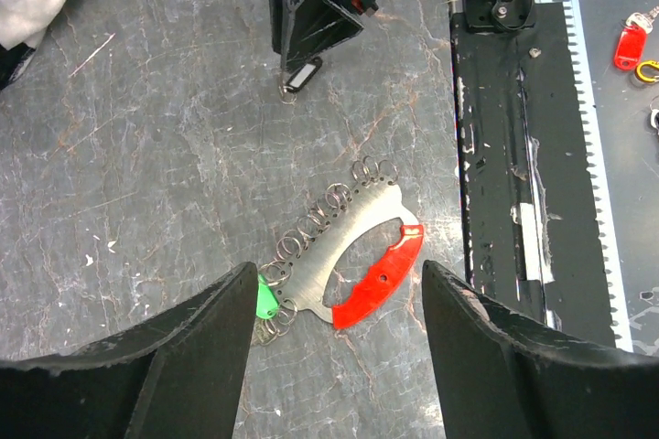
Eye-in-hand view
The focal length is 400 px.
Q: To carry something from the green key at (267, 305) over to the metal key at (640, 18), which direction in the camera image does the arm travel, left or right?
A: Right
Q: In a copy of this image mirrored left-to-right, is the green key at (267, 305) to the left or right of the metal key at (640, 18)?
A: Right
